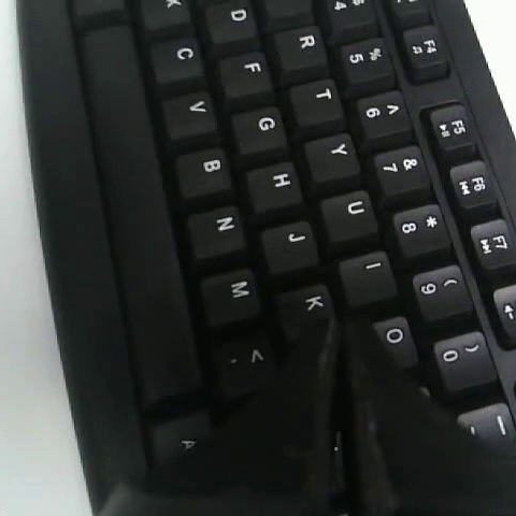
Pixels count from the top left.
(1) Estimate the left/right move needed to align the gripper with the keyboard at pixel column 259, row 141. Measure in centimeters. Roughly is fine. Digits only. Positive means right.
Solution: -2
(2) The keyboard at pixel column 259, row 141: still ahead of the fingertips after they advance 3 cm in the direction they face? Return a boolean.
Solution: True
